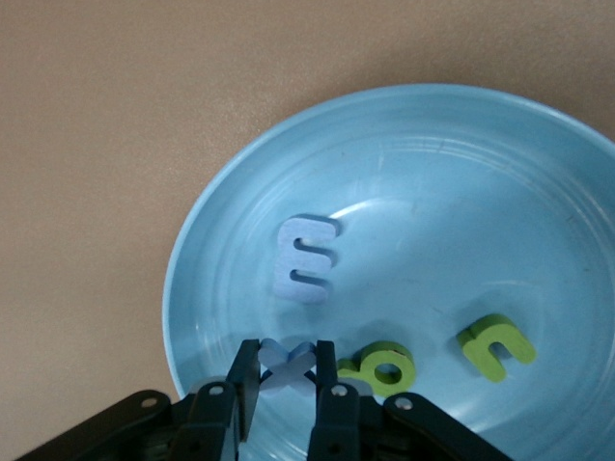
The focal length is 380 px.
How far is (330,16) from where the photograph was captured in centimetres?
14.1

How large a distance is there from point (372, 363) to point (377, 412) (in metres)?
0.05

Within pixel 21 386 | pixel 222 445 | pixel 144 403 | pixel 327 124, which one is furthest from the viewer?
pixel 21 386

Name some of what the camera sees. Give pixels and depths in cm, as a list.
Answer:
- small blue x-shaped letter (290, 378): 15.1 cm
- blue plate (461, 174): 14.3 cm

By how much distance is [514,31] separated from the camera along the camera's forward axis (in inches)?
5.22

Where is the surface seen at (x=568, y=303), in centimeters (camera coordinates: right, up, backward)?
(10.5, -2.9, -14.9)

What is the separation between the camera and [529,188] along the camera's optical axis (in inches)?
5.46

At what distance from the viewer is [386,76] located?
0.470 feet

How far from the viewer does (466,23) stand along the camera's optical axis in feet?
0.44

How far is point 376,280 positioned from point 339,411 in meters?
0.07

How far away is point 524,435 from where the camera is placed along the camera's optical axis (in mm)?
163

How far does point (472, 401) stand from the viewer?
6.57 inches

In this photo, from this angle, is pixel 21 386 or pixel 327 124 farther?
pixel 21 386

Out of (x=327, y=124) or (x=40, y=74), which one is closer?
(x=327, y=124)

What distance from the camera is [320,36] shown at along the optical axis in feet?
0.47

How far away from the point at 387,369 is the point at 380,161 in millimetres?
93

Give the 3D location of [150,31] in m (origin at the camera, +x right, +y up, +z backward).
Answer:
(-0.064, 0.082, -0.153)

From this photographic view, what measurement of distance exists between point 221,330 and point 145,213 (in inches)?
2.56
